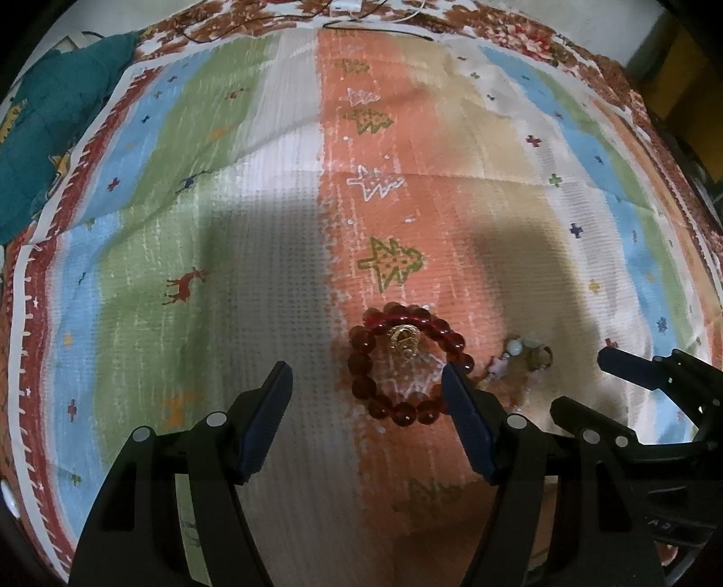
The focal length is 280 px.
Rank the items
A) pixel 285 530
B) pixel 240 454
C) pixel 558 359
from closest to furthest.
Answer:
pixel 240 454
pixel 285 530
pixel 558 359

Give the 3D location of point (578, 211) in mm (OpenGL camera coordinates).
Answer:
(214, 88, -211)

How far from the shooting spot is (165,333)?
0.144 m

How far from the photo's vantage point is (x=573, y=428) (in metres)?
0.098

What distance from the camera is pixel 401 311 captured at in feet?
0.533

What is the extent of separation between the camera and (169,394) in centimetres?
13.1

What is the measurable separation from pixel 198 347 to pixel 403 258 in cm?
14.1

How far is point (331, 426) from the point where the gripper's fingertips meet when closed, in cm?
4.0

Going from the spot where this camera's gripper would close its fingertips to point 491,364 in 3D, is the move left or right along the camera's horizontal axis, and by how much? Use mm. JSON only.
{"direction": "right", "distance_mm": 79}

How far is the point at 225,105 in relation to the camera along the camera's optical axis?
0.716 feet

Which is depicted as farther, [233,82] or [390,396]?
[233,82]

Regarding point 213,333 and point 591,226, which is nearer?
point 213,333

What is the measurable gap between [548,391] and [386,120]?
255 millimetres

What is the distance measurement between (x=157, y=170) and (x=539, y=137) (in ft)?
1.338

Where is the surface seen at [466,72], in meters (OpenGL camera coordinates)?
(0.149, 0.337, -0.292)

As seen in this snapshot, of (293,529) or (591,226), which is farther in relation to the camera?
(591,226)

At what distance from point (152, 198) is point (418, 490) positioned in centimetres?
29.0

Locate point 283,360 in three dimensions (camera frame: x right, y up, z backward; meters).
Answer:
(-0.047, -0.035, -0.149)

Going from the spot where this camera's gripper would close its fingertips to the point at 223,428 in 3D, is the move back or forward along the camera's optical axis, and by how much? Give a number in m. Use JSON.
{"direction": "back", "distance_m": 0.061}

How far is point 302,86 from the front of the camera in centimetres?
23.3

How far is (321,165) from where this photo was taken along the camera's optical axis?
19.4 centimetres

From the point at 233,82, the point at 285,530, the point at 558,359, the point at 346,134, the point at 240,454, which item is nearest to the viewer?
the point at 240,454

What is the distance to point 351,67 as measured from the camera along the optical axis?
25.2 cm

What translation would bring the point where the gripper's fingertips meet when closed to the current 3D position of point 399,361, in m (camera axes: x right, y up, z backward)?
(0.019, -0.002, -0.025)

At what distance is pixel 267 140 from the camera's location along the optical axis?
19.0 cm

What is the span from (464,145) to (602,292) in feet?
0.625

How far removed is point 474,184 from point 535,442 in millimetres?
204
